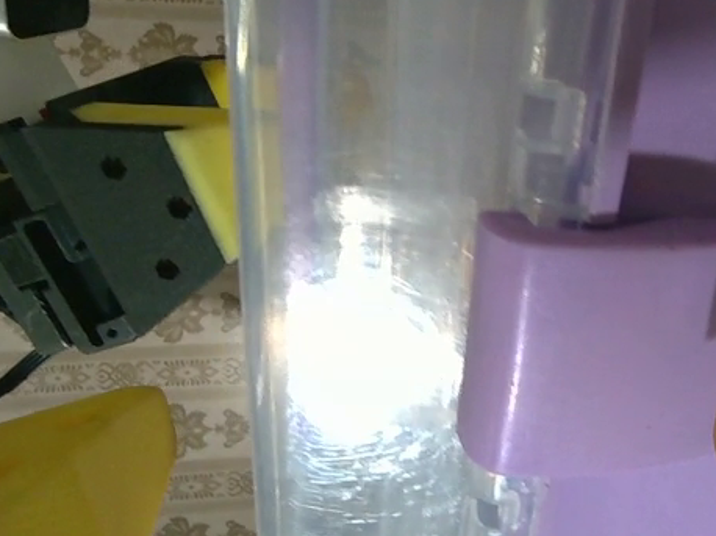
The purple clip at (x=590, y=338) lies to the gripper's right.
